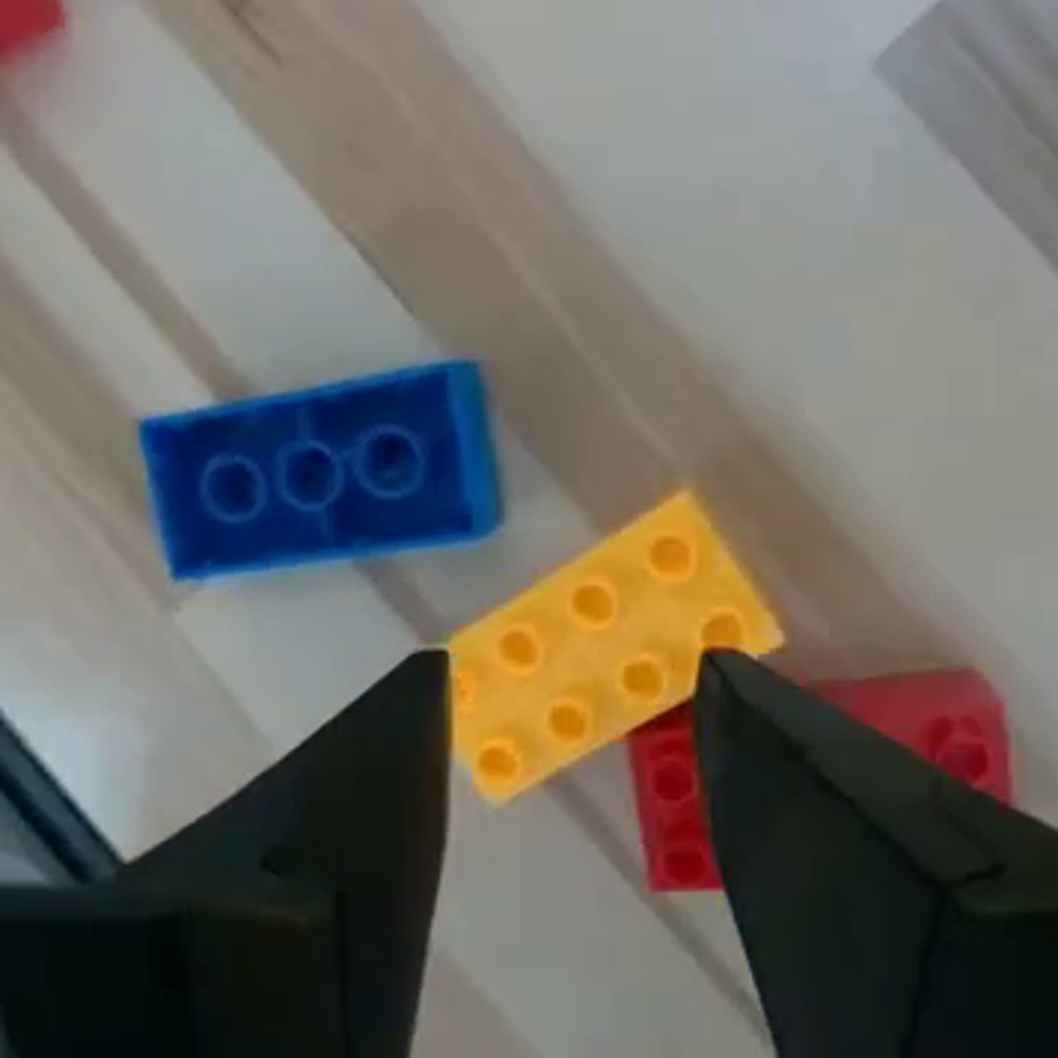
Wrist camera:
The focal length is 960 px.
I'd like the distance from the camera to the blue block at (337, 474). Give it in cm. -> 18.0
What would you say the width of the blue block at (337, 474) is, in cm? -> 3.2
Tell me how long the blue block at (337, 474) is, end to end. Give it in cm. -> 6.4
